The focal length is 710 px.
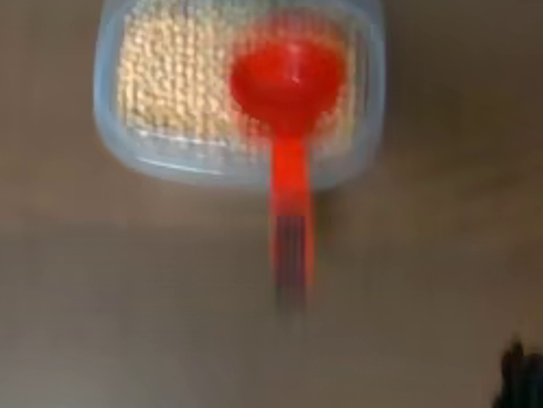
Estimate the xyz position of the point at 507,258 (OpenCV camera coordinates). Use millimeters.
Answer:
(137, 32, 465)

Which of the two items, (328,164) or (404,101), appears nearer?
(328,164)

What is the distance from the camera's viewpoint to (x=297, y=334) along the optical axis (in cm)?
44.0

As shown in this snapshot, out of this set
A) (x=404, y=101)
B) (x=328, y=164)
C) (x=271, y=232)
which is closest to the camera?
(x=328, y=164)

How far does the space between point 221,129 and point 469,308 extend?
182 millimetres

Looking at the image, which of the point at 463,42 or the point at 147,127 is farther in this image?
the point at 463,42

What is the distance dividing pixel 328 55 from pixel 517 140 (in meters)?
0.143

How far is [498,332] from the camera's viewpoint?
0.452m

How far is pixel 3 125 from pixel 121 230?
4.32 inches

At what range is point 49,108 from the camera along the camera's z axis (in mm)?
460

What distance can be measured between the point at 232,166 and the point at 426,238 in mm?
136

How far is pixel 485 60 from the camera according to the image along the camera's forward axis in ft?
1.641

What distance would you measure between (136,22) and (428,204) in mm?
212

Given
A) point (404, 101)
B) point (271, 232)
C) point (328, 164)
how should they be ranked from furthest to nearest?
point (404, 101)
point (271, 232)
point (328, 164)

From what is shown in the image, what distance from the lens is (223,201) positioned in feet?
1.496

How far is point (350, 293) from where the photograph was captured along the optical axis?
0.450 metres

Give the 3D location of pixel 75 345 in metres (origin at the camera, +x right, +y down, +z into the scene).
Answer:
(-0.120, 0.087, 0.422)

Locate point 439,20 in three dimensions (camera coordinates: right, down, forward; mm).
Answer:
(109, -123, 505)

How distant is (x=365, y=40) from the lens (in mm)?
421

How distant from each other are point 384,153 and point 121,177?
16.9cm

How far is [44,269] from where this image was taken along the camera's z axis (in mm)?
432

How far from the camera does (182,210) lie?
452 millimetres

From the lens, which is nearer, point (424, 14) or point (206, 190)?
point (206, 190)
